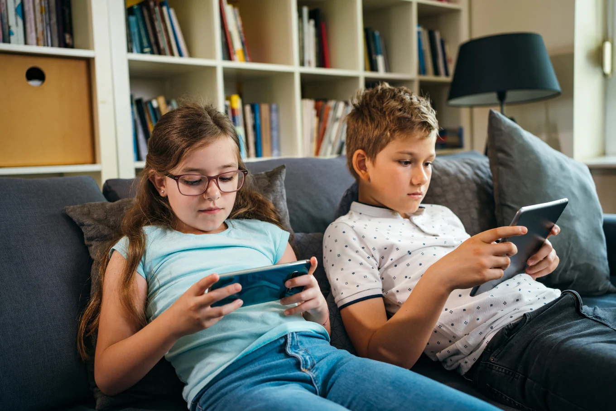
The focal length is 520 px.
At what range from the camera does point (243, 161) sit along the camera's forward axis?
4.03 ft

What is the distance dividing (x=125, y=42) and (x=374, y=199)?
1276 millimetres

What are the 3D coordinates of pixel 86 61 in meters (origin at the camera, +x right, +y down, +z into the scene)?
(-0.83, -0.54, 1.95)

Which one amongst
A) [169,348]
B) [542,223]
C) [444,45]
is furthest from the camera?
[444,45]

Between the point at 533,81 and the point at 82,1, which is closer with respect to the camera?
the point at 82,1

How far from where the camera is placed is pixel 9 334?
954mm

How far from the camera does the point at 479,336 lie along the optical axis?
1097mm

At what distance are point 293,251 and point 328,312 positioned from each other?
0.68 feet

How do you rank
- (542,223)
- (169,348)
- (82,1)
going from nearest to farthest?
(169,348) → (542,223) → (82,1)

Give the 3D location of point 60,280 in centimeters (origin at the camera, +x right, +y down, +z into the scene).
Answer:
(-50, 15, 105)

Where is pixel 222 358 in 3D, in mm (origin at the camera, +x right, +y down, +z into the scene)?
(-155, 276, 941)

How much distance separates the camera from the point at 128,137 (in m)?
2.02

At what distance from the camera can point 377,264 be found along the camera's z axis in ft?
3.83

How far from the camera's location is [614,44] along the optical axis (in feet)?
9.05

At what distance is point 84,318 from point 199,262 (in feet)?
0.80

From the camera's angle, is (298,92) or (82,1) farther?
(298,92)

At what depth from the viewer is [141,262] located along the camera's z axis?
3.35 feet

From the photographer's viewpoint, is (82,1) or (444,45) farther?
(444,45)

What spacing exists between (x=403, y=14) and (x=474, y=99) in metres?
0.63

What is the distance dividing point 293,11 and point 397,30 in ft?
2.60

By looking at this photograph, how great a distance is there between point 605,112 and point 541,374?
242 centimetres

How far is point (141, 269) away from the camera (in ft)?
3.32

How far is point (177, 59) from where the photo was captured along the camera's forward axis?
2.11 meters
